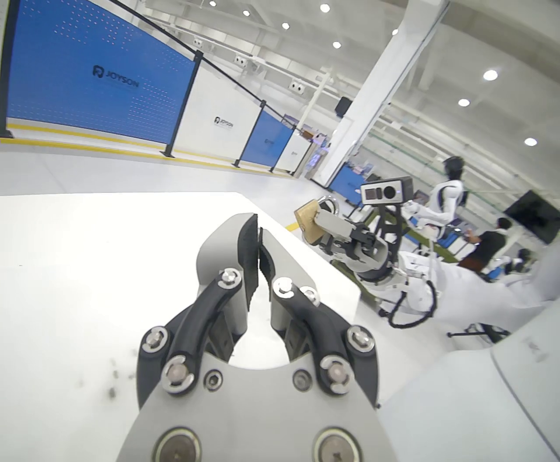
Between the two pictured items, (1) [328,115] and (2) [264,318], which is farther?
(1) [328,115]

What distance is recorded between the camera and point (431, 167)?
5432 millimetres

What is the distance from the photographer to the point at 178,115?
2.350m

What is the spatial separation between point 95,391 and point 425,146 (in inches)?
284.64

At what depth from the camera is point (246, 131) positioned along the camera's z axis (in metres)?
3.456

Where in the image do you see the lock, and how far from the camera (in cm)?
[307, 219], 24.8 cm

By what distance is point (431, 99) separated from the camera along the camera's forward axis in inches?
182.88

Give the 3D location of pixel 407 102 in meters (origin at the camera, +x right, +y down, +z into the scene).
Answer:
(3.552, -3.257, 4.967)

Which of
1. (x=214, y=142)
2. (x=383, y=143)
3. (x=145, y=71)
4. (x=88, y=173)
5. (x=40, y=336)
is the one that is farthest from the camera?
(x=383, y=143)

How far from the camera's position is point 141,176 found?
1.798 meters

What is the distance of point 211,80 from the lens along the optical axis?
238.9 cm

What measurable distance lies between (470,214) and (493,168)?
1.267 meters

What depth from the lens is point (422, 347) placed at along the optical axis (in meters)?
1.996

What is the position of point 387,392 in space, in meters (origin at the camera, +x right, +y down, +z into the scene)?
(0.797, 1.032, 1.291)

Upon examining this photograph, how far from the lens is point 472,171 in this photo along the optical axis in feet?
15.910

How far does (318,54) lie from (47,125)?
6.317m

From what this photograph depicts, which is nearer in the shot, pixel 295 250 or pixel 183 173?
pixel 295 250

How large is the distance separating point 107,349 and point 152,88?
8.172ft
